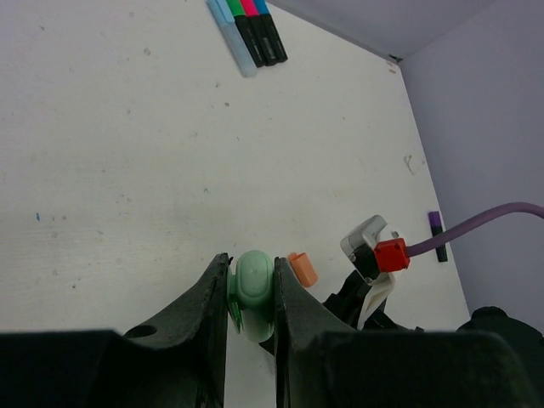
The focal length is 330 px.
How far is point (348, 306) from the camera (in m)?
0.265
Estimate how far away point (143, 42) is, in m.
0.370
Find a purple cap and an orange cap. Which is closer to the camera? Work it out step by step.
Purple cap: pixel (435, 221), depth: about 68.7 cm
Orange cap: pixel (303, 268), depth: about 41.1 cm
Comparison: 41.1 < 68.7
Answer: orange cap
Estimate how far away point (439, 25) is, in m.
0.743
